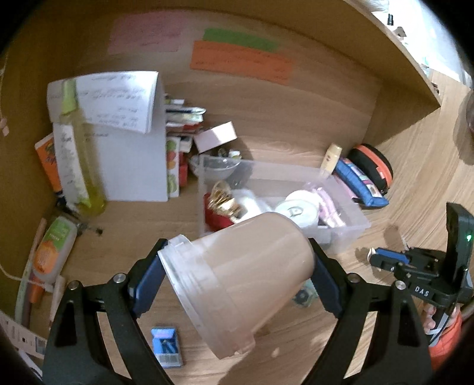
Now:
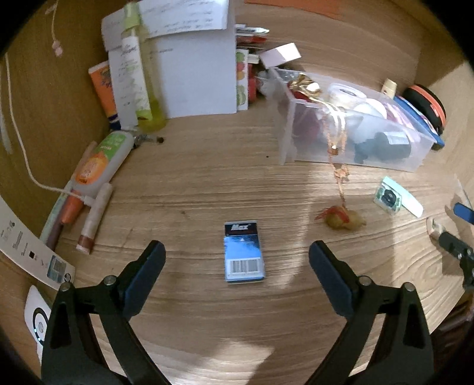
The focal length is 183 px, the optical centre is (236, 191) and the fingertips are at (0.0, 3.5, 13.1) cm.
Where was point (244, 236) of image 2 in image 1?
[166, 339]
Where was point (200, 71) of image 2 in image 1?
[132, 161]
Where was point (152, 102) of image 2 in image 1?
[90, 190]
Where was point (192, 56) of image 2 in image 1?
[125, 145]
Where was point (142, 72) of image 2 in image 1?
[78, 163]
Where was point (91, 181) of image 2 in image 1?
[47, 271]
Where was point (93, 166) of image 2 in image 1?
[46, 256]
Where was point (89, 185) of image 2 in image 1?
[47, 275]
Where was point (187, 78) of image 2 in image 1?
[122, 166]
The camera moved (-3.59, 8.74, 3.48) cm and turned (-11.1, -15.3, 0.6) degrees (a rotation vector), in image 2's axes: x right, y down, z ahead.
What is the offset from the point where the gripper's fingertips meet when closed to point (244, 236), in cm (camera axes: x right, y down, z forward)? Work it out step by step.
In image 1: (166, 339)
Lens distortion: too large to triangulate
Depth ~ 13.4 cm
Right of the camera = (x - centre x) * depth / focal length = (244 - 236) * 13.4 / 183 = 0.6 cm
Down from the camera = (y - centre y) * depth / focal length = (236 - 191) * 13.4 / 183 = 3.3 cm
From the fingertips = (right, down, depth) - fingertips = (0.6, 3.3, 13.4) - (0.0, 3.5, 13.1) = (0.6, -0.2, 0.3) cm
Would closing now pinch that exact spot? yes
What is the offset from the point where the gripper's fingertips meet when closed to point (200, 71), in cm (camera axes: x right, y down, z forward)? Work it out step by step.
In image 1: (132, 161)
Lens distortion: too large to triangulate
Depth ~ 22.9 cm
Right of the camera ~ -5.6 cm
Down from the camera ~ -18.2 cm
From the fingertips = (right, down, depth) - fingertips = (-5.6, -18.2, 22.9) - (0.0, 3.5, 13.1) = (-5.6, -21.7, 9.8) cm
Would closing now pinch that exact spot? no
